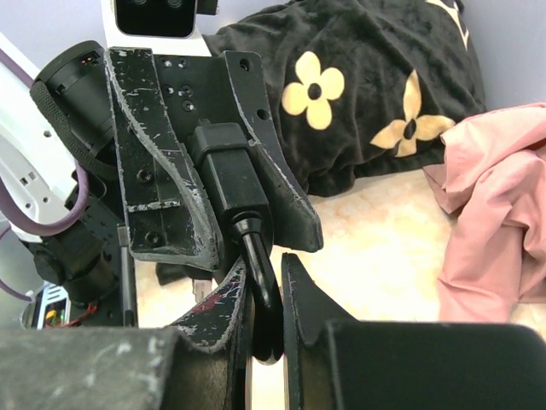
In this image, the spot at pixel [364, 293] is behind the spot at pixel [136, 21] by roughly 295 mm.
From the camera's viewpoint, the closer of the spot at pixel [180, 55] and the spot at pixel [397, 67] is the spot at pixel [180, 55].
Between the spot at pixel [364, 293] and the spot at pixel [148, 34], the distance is 405 mm.
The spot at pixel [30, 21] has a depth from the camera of 581 mm.
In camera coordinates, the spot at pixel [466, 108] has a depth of 624 mm.
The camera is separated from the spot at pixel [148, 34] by 202 mm.
